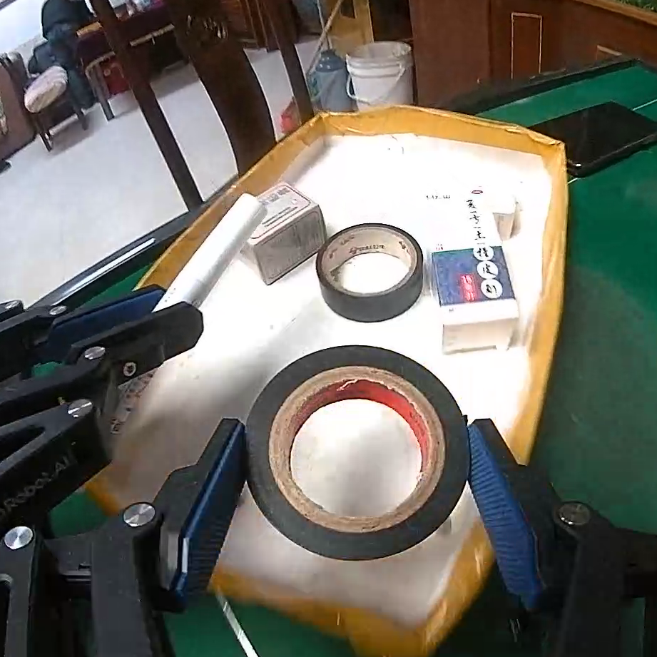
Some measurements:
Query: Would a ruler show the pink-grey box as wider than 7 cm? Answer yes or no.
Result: No.
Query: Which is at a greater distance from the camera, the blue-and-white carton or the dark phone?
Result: The dark phone.
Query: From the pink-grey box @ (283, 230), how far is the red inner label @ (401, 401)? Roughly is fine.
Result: 14 cm.
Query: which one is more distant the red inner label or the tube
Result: The tube.
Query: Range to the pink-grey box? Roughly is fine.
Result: 23 cm.
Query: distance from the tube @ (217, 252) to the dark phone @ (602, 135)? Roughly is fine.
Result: 34 cm.
